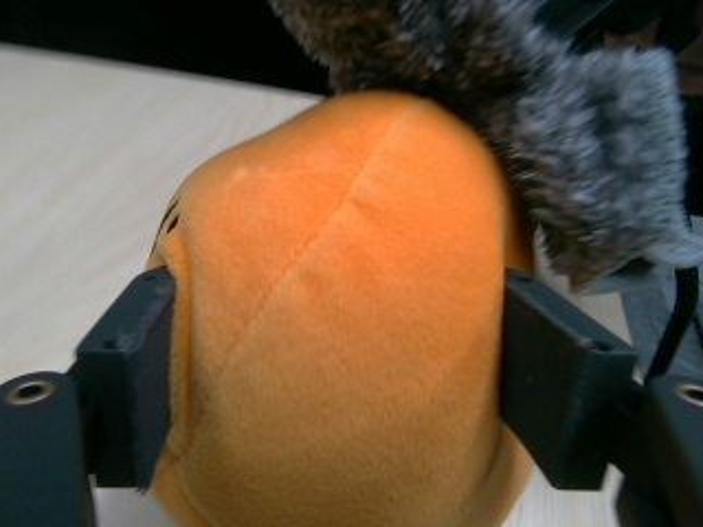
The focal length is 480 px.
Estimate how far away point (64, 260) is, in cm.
24.7
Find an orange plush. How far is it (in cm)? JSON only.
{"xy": [343, 236], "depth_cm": 7.5}
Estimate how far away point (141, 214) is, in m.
0.280
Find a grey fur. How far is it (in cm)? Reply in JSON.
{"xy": [574, 113], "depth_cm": 10.8}
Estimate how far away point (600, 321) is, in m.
0.227
